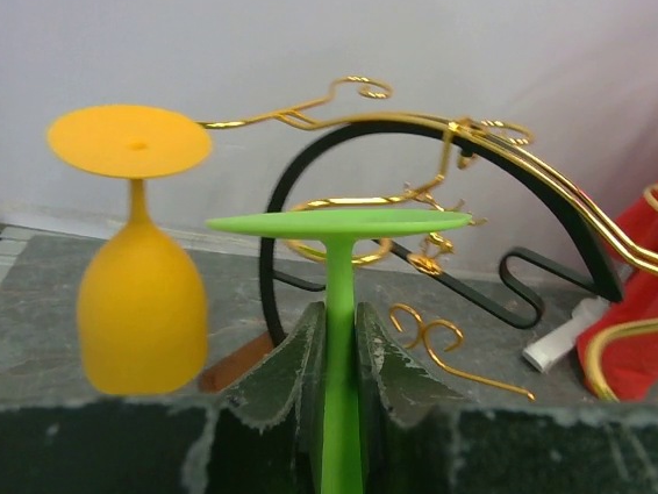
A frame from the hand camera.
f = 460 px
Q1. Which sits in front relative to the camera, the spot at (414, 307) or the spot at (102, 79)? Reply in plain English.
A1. The spot at (102, 79), by the look of it.

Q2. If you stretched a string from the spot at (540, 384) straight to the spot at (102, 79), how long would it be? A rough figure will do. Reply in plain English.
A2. Best guess: 0.58 m.

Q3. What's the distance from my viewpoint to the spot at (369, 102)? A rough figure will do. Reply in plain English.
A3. It's roughly 0.50 m from the lens.

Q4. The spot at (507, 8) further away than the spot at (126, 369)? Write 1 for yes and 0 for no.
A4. 1

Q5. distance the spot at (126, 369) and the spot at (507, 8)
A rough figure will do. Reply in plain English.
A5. About 0.48 m, straight-line.

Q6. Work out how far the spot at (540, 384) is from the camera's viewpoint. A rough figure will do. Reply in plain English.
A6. Looks like 0.51 m.

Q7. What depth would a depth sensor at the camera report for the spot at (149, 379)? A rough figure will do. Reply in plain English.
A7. The depth is 0.29 m.

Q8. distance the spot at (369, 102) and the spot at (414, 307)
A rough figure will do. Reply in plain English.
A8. My estimate is 0.25 m.

